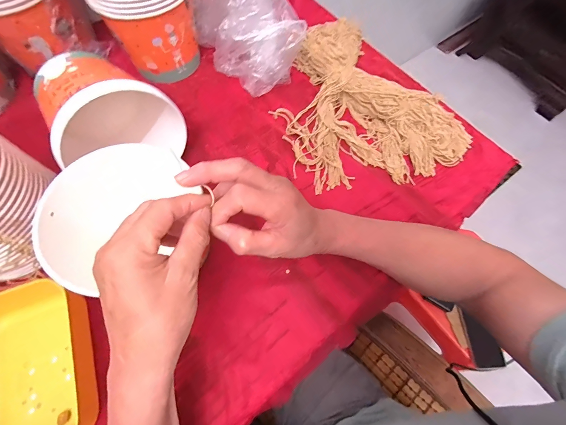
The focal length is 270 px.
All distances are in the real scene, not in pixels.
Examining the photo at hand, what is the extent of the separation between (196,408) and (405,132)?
519 mm

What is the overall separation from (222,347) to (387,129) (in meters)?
0.44

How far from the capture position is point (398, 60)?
83.36 inches

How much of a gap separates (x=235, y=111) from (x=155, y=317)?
419 millimetres

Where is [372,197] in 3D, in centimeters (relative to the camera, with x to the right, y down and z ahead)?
(15.1, -2.5, 45.7)

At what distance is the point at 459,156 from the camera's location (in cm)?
47.8

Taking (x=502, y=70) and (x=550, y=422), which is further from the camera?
(x=502, y=70)

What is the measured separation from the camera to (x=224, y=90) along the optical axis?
0.54 metres

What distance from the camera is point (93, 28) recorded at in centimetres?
55.0

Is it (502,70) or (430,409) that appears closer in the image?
(430,409)

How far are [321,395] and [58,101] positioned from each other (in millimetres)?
634

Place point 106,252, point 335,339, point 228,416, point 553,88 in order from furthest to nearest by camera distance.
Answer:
point 553,88, point 335,339, point 228,416, point 106,252

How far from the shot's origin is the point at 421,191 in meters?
0.46

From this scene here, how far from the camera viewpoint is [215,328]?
14.57 inches

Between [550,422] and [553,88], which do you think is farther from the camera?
[553,88]

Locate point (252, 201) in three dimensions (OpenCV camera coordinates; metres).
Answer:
(-0.029, -0.010, 0.252)

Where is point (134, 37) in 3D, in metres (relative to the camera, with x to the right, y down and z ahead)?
(-0.247, -0.292, 0.453)

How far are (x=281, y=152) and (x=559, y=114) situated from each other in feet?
6.31

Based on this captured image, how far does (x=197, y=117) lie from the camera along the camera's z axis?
510mm

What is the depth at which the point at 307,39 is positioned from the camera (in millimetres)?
557

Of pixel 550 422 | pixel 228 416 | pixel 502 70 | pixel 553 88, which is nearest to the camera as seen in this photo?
pixel 550 422

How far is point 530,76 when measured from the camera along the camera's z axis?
152.9 centimetres

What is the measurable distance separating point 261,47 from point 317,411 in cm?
68.0
